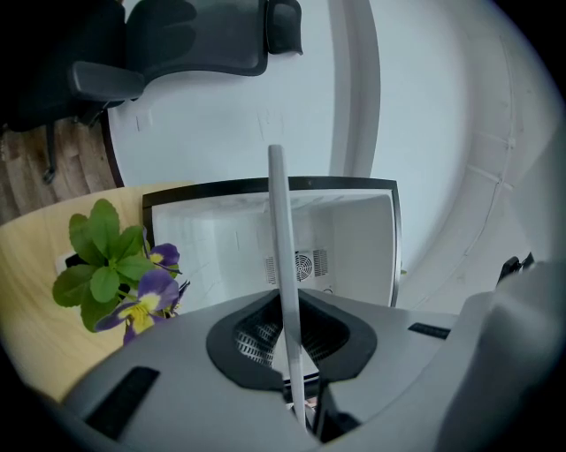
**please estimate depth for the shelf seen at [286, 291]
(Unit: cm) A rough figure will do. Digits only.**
8

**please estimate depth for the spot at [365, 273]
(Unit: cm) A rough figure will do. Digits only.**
28

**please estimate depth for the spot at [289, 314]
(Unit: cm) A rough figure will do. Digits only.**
8

